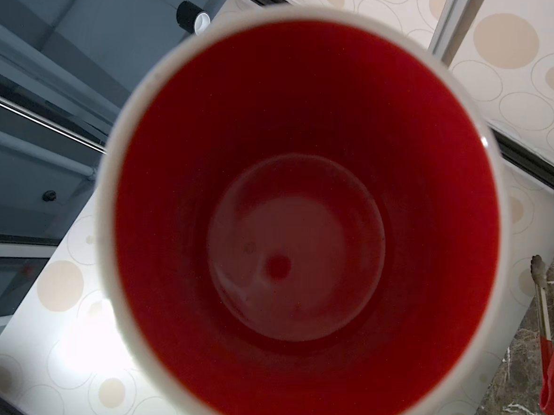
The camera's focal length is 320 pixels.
depth to pixel (180, 49):
68 mm
viewer distance to pixel (70, 356):
790 mm
lens-to-pixel (494, 215) distance:
62 mm
Distance (pixel (547, 163), pixel (494, 215)):
771 mm
depth reading for pixel (32, 377):
802 mm
straight-line distance pixel (70, 356) to pixel (32, 377):
88 mm
camera range to pixel (547, 163):
594 mm
